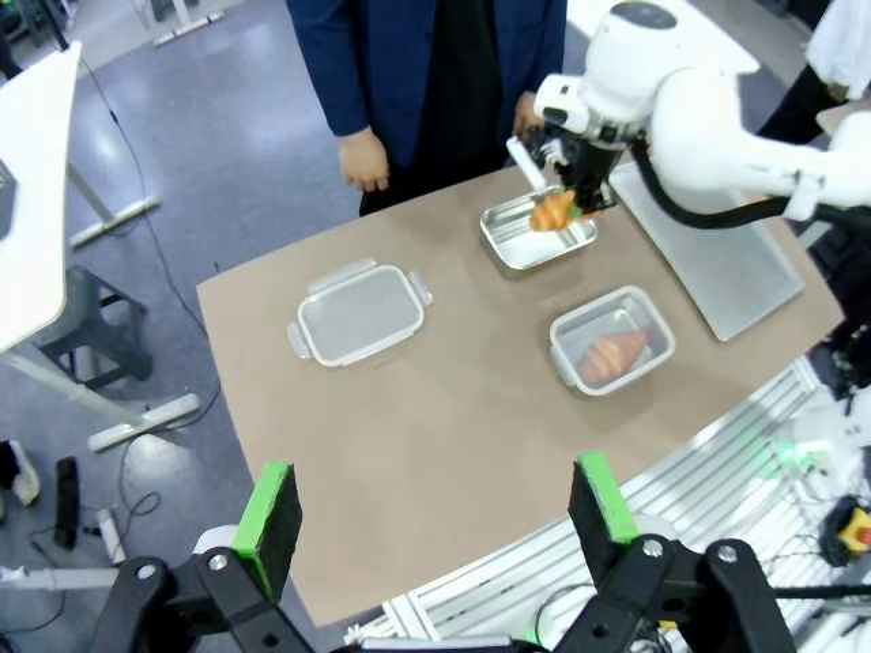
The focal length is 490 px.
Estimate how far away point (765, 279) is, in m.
0.84
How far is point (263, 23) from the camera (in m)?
2.51
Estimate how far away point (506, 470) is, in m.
0.70
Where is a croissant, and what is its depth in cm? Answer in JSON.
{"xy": [613, 354], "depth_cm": 72.1}
